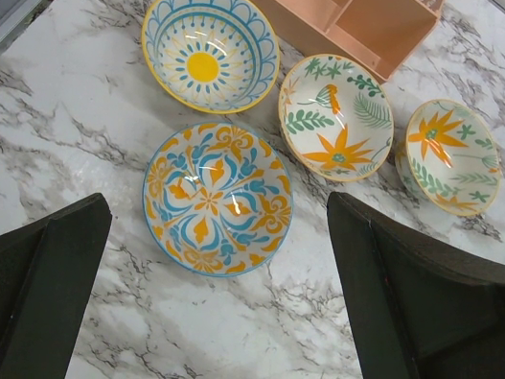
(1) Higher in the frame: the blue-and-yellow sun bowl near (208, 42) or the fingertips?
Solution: the blue-and-yellow sun bowl near (208, 42)
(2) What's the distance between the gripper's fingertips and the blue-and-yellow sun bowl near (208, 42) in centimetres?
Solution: 25.2
